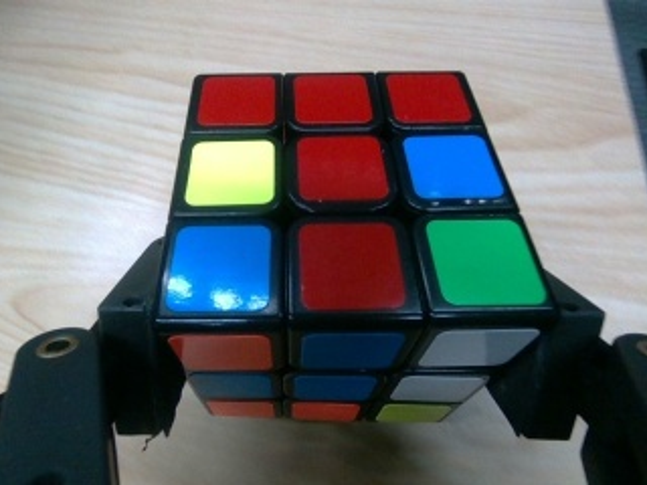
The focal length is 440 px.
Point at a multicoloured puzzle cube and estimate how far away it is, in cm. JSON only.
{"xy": [356, 294], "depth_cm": 5.9}
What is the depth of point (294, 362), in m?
0.068
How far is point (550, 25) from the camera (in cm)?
20.8
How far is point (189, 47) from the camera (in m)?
0.212
